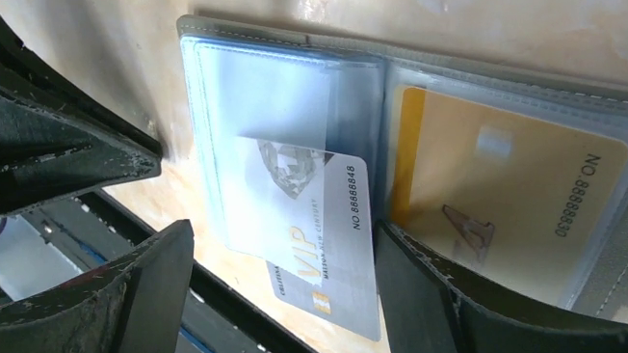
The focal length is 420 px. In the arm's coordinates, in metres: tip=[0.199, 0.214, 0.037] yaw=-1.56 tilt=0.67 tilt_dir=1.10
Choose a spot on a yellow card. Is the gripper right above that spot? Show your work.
Yellow card: pixel (502, 176)
Going straight down, the gripper lands at: (299, 212)
Gap right in the image ≈ 0.060 m
Gap up in the image ≈ 0.032 m
Image right, in the arm's axes = (cos(yaw), sin(yaw)) = (cos(-1.56), sin(-1.56)) = (0.011, -1.000)
Image up, in the arm's axes = (-sin(yaw), cos(yaw)) = (1.000, 0.011)
Move = gap right × image right + gap up × image up = 0.060 × (0.011, -1.000) + 0.032 × (1.000, 0.011) = (0.033, -0.060) m
Goal = tip + move = (0.199, 0.214) + (0.033, -0.060) = (0.232, 0.154) m
Length of the move = √(0.033² + (-0.060)²) = 0.068 m
Lined up (within 0.02 m)? 0.068 ≥ 0.02, so no
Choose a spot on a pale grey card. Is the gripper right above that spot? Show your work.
Pale grey card: pixel (309, 225)
Going straight down, the gripper lands at: (299, 212)
Gap right in the image ≈ 0.005 m
Gap up in the image ≈ -0.004 m
Image right, in the arm's axes = (cos(yaw), sin(yaw)) = (cos(-1.56), sin(-1.56)) = (0.011, -1.000)
Image up, in the arm's axes = (-sin(yaw), cos(yaw)) = (1.000, 0.011)
Move = gap right × image right + gap up × image up = 0.005 × (0.011, -1.000) + (-0.004) × (1.000, 0.011) = (-0.004, -0.005) m
Goal = tip + move = (0.199, 0.214) + (-0.004, -0.005) = (0.195, 0.209) m
Length of the move = √((-0.004)² + (-0.005)²) = 0.006 m
Lined up (within 0.02 m)? 0.006 < 0.02, so yes
